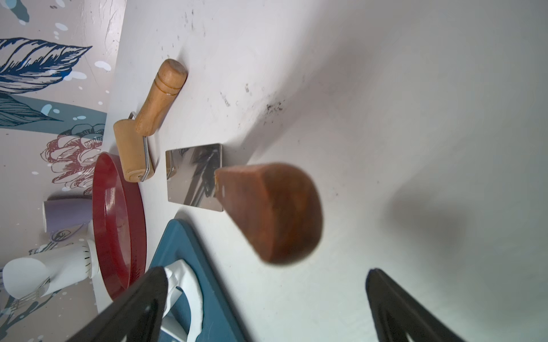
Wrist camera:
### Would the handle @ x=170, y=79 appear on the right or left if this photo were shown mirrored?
right

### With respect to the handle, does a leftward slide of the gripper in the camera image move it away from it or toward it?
toward it

